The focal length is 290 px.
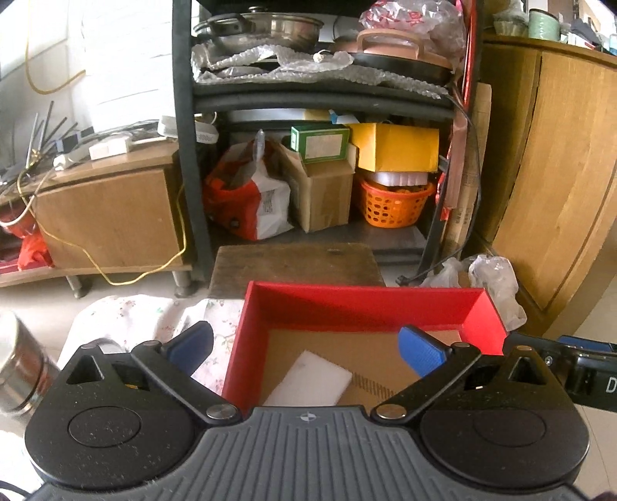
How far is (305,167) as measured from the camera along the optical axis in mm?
666

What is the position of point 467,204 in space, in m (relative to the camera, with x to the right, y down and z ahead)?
(0.399, -0.139, 0.631)

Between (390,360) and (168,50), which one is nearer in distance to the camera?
(390,360)

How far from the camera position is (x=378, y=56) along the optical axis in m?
0.419

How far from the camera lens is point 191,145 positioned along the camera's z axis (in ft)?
1.569

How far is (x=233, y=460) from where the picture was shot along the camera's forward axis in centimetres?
4.6

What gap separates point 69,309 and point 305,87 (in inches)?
35.27

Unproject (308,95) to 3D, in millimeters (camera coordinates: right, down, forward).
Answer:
(1, -298, 461)

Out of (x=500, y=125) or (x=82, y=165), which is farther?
(x=500, y=125)

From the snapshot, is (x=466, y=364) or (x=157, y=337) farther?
(x=157, y=337)

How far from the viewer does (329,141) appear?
659mm

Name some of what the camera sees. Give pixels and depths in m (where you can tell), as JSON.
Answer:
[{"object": "red box", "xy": [366, 305], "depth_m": 0.325}, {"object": "white foam block", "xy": [309, 380], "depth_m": 0.273}, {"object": "orange basket", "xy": [393, 204], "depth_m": 0.735}, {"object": "black rack", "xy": [185, 154], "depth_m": 0.488}, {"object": "metal can", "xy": [19, 370]}, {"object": "floral cloth", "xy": [154, 320], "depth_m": 0.338}]

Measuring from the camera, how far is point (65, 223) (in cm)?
51.6

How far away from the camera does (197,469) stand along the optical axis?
0.136 ft

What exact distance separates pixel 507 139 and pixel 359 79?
0.505 meters

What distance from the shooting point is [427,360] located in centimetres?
10.4

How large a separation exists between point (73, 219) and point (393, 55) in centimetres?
77.6

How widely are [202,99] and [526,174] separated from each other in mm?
781
